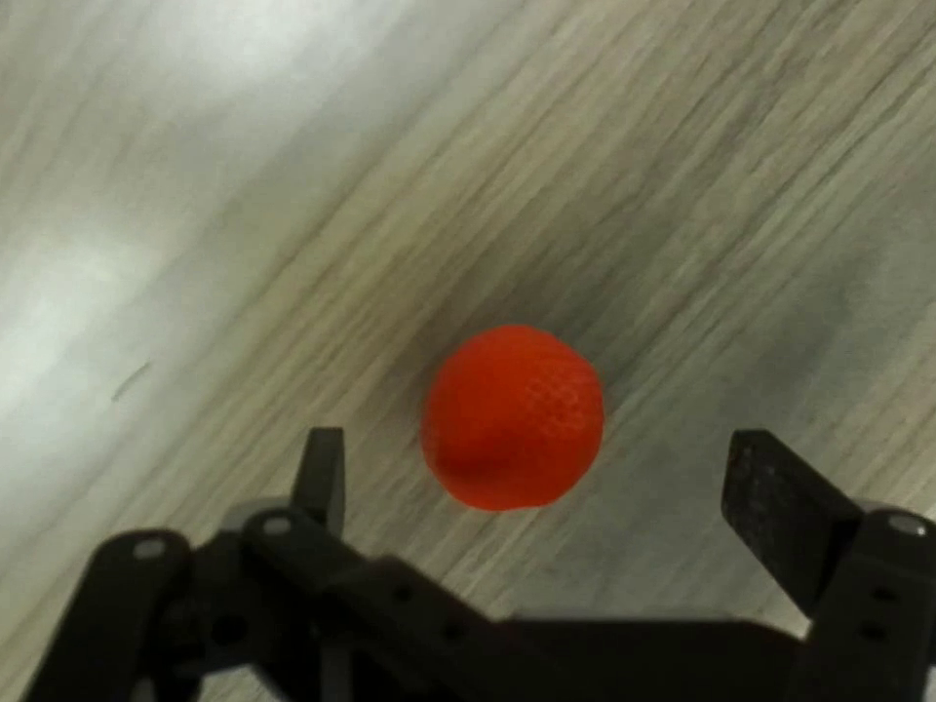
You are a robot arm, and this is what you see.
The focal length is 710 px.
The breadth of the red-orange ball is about 41 mm.
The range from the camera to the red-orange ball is 155 mm.
